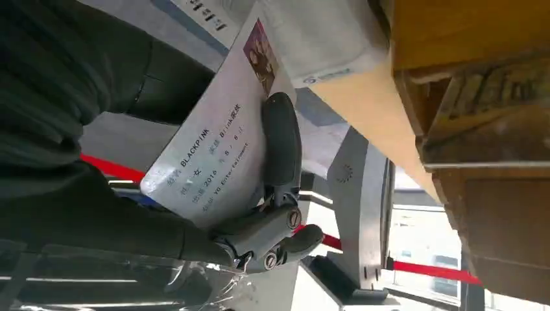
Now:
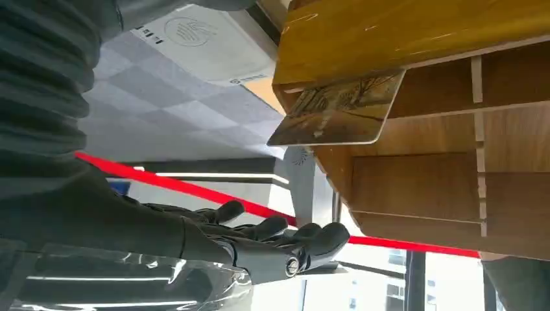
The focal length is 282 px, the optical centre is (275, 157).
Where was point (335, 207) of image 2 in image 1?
[383, 229]
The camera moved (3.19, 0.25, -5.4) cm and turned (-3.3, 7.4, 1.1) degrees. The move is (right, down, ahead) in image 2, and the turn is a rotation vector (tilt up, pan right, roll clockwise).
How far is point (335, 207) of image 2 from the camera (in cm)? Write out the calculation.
Match in image 1: (383, 229)
Lens distortion: small
Without the rotation = (383, 229) rotated by (3.3, -7.4, -1.1) degrees = (343, 208)
Shift in x = 343 − 335 = 8 px, too small to triangulate
Depth ≈ 164.5 cm
